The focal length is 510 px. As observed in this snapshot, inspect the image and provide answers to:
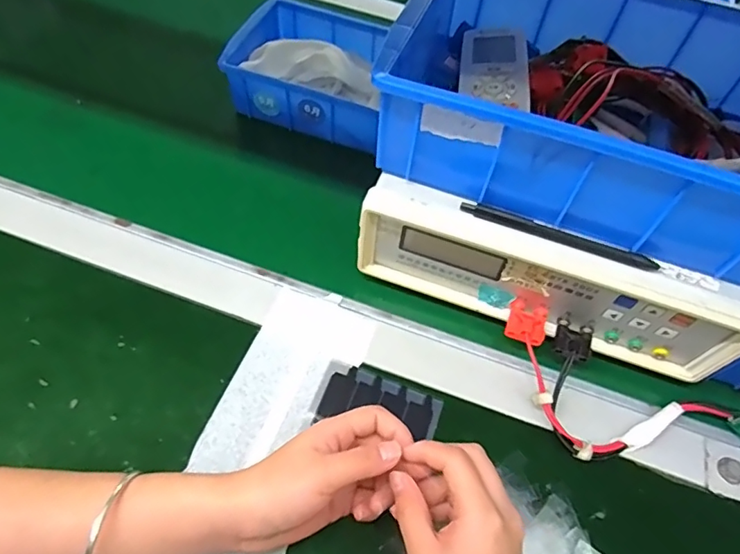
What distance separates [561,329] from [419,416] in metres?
0.132

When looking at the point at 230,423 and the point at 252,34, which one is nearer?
the point at 230,423

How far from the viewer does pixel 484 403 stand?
39.9cm

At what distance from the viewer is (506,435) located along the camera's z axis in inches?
15.09

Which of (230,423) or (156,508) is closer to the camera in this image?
(156,508)

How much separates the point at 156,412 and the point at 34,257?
0.185 meters

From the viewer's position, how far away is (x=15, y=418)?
0.370 m

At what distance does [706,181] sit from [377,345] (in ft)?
0.825

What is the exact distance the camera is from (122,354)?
40.2 cm

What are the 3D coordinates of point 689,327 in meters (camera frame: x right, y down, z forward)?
(0.226, 0.036, 0.362)

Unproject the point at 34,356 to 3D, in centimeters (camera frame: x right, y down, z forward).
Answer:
(-25.9, 6.1, 39.4)

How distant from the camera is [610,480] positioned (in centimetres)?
37.3

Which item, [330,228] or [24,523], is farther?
[330,228]

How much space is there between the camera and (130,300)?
42.5 centimetres

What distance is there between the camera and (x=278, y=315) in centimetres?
42.8

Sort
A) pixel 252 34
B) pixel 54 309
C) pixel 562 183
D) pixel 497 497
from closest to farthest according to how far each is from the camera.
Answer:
1. pixel 497 497
2. pixel 562 183
3. pixel 54 309
4. pixel 252 34

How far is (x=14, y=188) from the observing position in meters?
0.481

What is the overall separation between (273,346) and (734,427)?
0.364 metres

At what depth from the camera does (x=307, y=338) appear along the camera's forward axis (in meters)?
0.418

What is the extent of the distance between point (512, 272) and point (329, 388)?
166 mm

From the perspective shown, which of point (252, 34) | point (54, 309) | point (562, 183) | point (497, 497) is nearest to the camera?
point (497, 497)

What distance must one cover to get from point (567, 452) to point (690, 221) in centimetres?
18.5

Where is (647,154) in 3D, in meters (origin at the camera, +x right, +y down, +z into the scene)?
(0.162, -0.071, 0.298)
